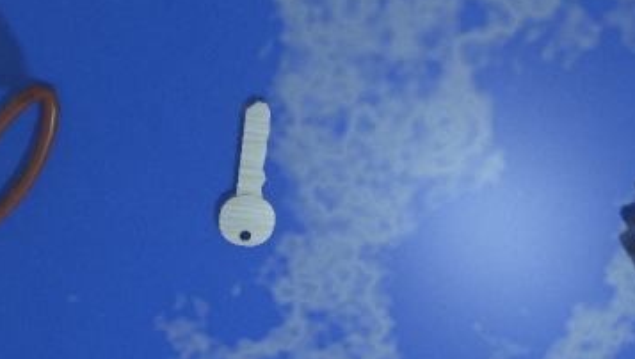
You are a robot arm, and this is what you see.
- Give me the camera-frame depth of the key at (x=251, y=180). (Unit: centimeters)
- Depth: 22.5 cm.
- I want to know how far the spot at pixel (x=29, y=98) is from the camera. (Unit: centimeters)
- About 20.7 cm from the camera.
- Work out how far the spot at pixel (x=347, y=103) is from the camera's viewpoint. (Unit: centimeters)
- Estimated at 22.2 cm.
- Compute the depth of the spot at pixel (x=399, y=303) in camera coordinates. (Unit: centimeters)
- The depth is 25.0 cm.
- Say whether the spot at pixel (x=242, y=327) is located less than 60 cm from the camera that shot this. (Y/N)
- Y
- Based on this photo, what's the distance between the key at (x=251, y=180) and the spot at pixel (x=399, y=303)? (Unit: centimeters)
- About 7.2 cm, straight-line.
